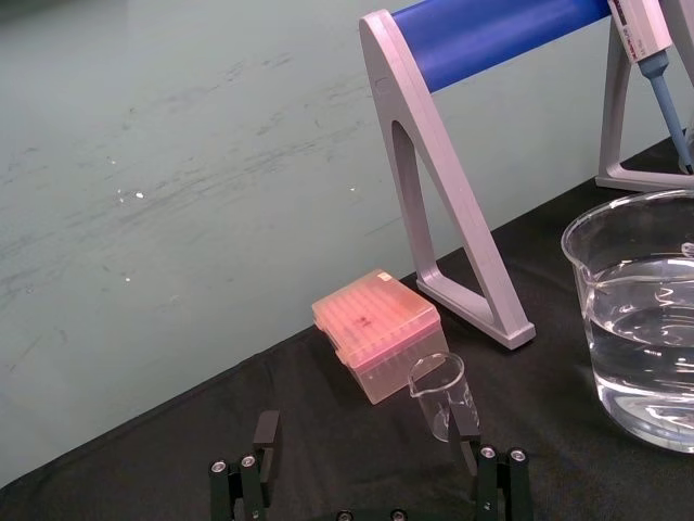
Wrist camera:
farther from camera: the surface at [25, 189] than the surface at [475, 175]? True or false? false
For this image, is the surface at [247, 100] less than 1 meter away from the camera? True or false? true
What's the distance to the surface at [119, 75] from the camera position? around 0.535 meters
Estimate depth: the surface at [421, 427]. around 0.285 meters
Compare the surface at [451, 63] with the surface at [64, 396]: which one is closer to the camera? the surface at [451, 63]
